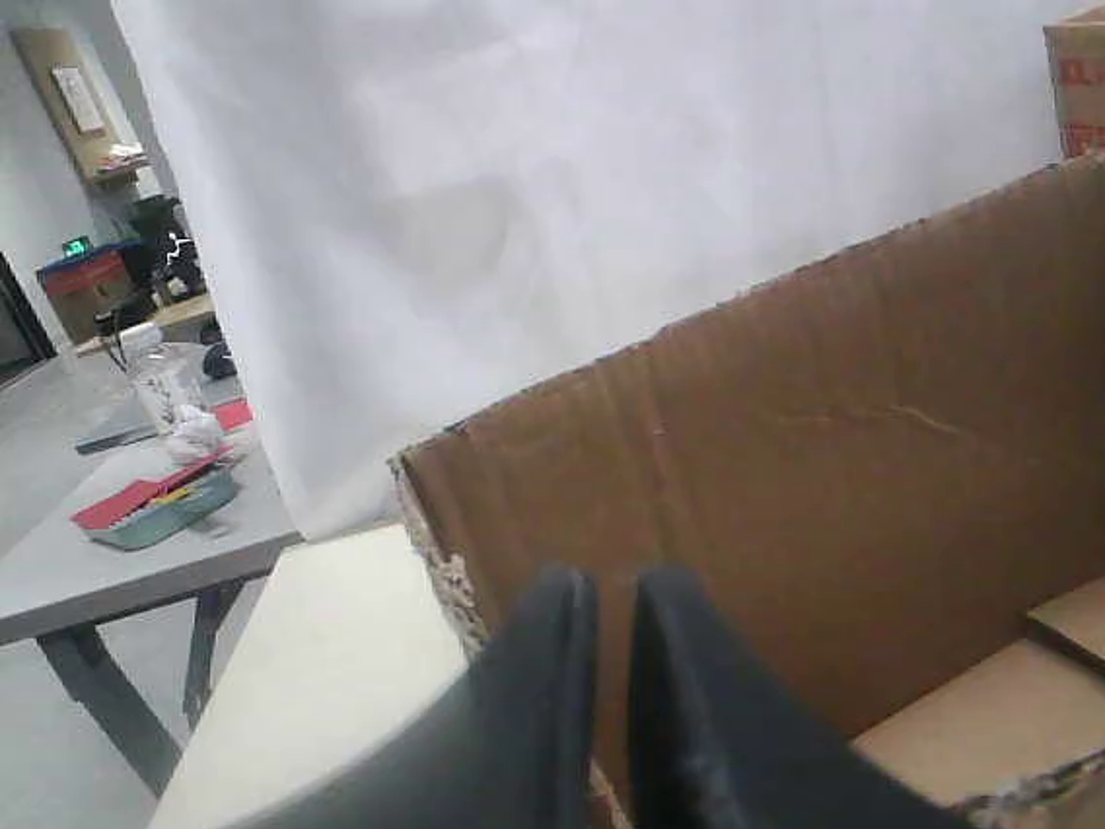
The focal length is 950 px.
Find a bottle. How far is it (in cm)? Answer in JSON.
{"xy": [162, 370], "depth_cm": 125.7}
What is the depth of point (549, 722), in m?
0.078
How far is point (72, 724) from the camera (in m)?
2.263
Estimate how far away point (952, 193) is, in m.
0.694
